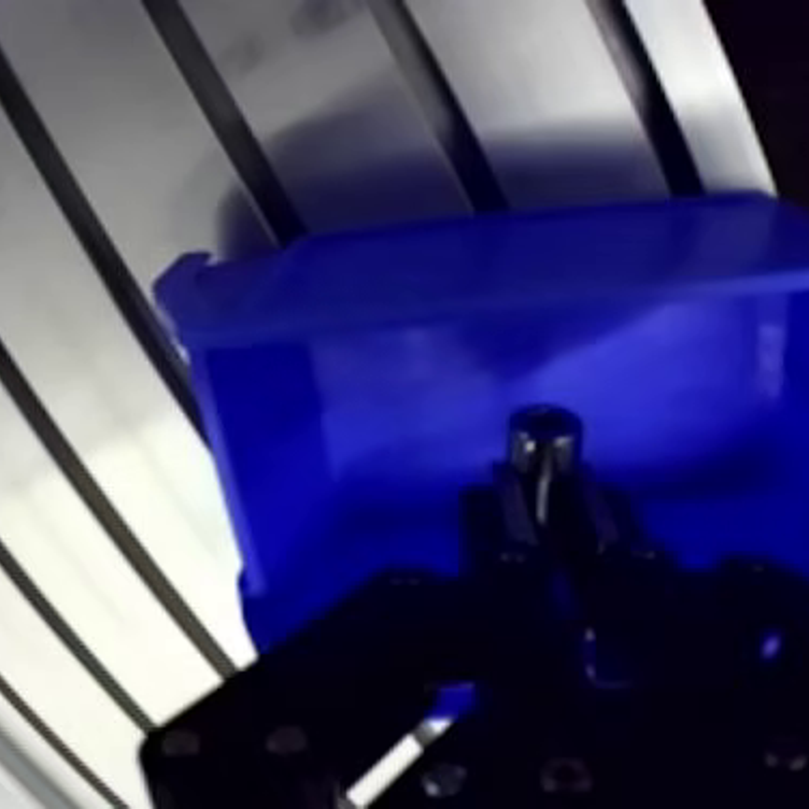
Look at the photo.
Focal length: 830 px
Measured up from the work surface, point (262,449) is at 2.5 cm.
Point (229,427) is 3.3 cm above the work surface.
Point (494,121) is 0.0 cm above the work surface.
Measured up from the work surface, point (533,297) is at 7.1 cm.
